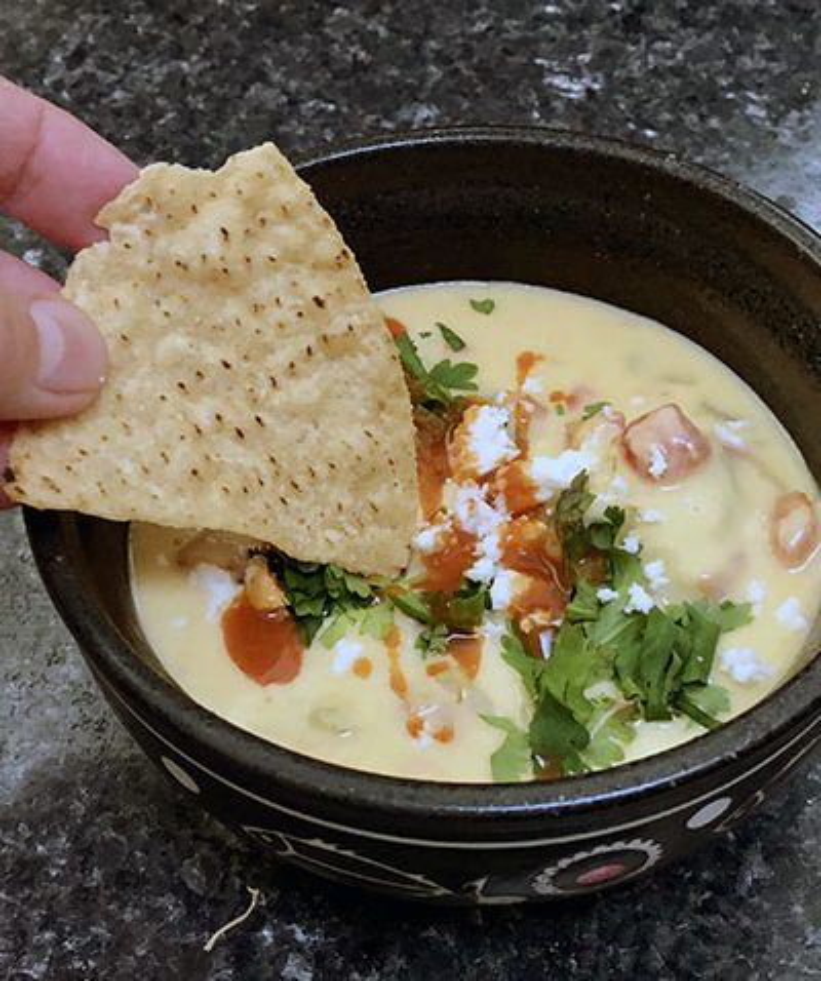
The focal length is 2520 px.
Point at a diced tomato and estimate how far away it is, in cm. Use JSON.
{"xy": [663, 446], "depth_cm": 39.0}
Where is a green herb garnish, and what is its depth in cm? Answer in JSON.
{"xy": [616, 651], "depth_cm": 36.2}
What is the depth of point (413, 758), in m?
0.357
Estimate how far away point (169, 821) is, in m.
0.384
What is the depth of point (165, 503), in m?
0.350
